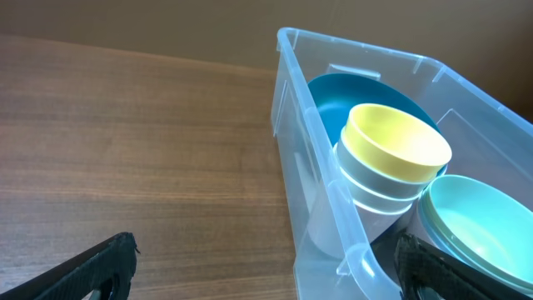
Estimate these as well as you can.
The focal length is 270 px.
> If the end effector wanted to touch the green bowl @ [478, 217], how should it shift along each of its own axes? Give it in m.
Shift 0.230 meters right, 0.122 meters down and 0.159 meters forward.
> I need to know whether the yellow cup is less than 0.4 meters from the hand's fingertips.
Yep.
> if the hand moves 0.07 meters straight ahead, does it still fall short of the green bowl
Yep.
